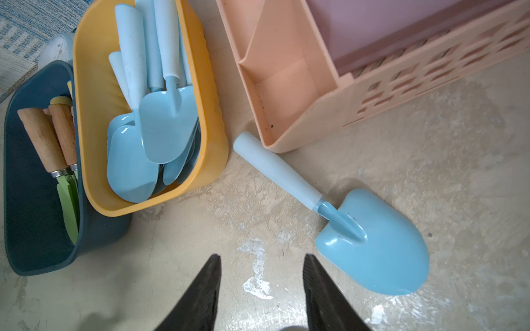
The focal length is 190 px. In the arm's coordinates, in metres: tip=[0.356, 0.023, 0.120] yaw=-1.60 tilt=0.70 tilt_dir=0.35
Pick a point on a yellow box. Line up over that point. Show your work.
Yellow box: pixel (100, 100)
Where the gripper would land: (293, 234)
Offset right in the image ~ -0.242 m
Offset up in the image ~ 0.152 m
Image right, in the arm's axes = (cos(yaw), sin(yaw)) = (cos(-1.60), sin(-1.60)) = (-0.029, -1.000)
Image up, in the arm's axes = (-sin(yaw), cos(yaw)) = (1.000, -0.029)
Move = offset right * image right + offset up * image up = -0.242 * (-0.029, -1.000) + 0.152 * (1.000, -0.029) = (0.159, 0.238) m
Goal = tip + move = (0.356, 0.023) + (0.159, 0.238) = (0.515, 0.261) m
Distance to move = sqrt(0.159**2 + 0.238**2) = 0.286 m
Already lined up (within 0.02 m)? 0.286 >= 0.02, so no
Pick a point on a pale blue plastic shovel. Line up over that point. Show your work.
Pale blue plastic shovel: pixel (368, 240)
Where the gripper would land: (293, 234)
Offset right in the image ~ 0.067 m
Offset up in the image ~ 0.002 m
Image right, in the arm's axes = (cos(yaw), sin(yaw)) = (cos(-1.60), sin(-1.60)) = (-0.029, -1.000)
Image up, in the arm's axes = (-sin(yaw), cos(yaw)) = (1.000, -0.029)
Move = offset right * image right + offset up * image up = 0.067 * (-0.029, -1.000) + 0.002 * (1.000, -0.029) = (0.000, -0.067) m
Goal = tip + move = (0.356, 0.023) + (0.000, -0.067) = (0.356, -0.044) m
Distance to move = sqrt(0.000**2 + (-0.067)**2) = 0.067 m
Already lined up (within 0.02 m)? 0.067 >= 0.02, so no
